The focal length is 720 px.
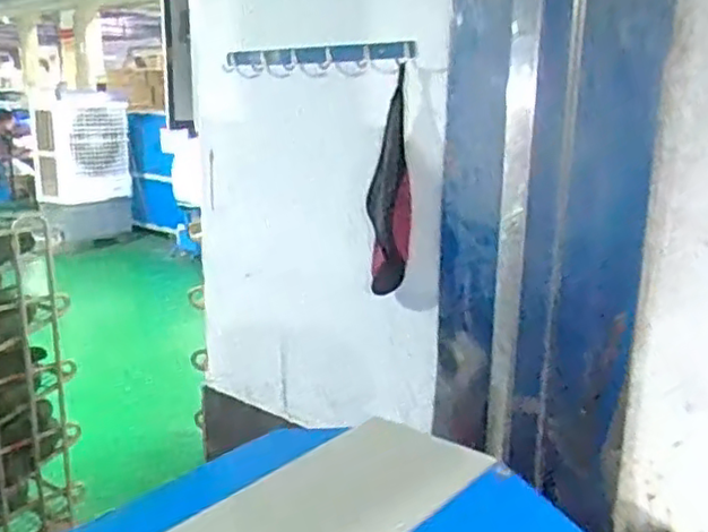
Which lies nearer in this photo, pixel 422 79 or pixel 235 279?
pixel 422 79

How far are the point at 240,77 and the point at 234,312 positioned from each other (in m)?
0.483

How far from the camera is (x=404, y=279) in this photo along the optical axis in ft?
3.985

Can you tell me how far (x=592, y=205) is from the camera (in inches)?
38.36

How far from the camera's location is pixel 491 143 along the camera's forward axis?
41.64 inches

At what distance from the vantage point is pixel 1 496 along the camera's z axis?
215.8 centimetres

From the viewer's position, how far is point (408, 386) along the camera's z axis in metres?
1.248

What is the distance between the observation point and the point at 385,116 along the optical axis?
45.77 inches

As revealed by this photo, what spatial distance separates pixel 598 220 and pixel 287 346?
2.298ft

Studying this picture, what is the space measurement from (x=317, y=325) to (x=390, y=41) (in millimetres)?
542

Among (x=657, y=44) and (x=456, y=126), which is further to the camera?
(x=456, y=126)

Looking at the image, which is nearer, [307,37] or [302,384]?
[307,37]

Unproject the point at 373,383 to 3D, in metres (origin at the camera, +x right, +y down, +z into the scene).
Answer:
(0.036, 0.213, 1.305)

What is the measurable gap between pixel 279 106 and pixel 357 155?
0.221 m

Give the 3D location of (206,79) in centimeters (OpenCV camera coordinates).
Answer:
(-30.4, -38.3, 147.8)

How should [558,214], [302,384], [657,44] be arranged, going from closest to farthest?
[657,44], [558,214], [302,384]

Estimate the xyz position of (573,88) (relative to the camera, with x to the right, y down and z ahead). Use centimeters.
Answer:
(29.9, -24.0, 97.5)

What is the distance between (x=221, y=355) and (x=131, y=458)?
1.212 m

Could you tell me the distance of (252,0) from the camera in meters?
1.342

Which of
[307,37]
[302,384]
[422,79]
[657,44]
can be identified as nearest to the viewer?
[657,44]

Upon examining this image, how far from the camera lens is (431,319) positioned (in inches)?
46.97

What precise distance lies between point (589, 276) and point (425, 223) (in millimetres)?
284

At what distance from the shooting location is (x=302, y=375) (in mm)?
1423
